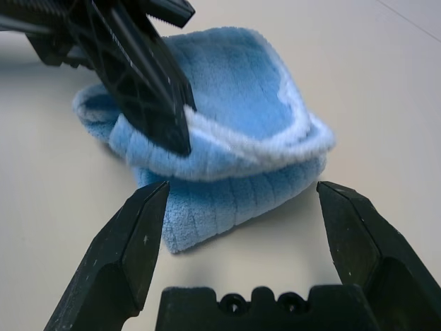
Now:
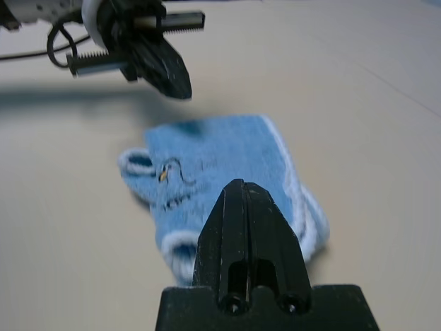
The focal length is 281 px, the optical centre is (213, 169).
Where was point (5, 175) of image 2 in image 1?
out of view
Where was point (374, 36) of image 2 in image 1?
out of view
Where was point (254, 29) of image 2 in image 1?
out of view
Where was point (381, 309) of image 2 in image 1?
hidden
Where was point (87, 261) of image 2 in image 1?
[45, 219]
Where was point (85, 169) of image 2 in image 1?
[32, 114]
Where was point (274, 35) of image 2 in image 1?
out of view
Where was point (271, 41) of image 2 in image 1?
out of view
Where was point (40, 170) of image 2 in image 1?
out of view
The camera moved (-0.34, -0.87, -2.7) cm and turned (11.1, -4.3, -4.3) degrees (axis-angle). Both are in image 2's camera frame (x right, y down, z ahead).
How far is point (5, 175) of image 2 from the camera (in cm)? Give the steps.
Same point in image 1: out of view, so can't triangulate
Depth by eye: about 22.9 cm
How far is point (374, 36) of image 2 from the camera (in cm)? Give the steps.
Same point in image 1: out of view, so can't triangulate
Depth by eye: about 61.3 cm
